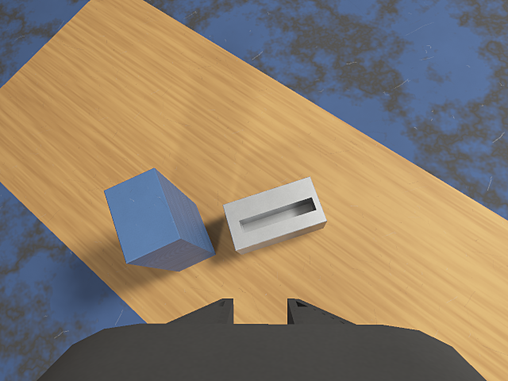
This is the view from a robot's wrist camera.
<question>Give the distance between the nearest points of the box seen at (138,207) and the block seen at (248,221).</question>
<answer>2.7cm.</answer>
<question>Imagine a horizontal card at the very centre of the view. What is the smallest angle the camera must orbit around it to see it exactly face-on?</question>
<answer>18°.</answer>
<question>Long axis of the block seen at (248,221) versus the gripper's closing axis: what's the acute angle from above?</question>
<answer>17°.</answer>
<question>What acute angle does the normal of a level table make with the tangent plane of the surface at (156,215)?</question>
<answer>90°.</answer>
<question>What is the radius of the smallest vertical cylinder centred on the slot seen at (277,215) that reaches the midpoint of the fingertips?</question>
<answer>7.9cm.</answer>
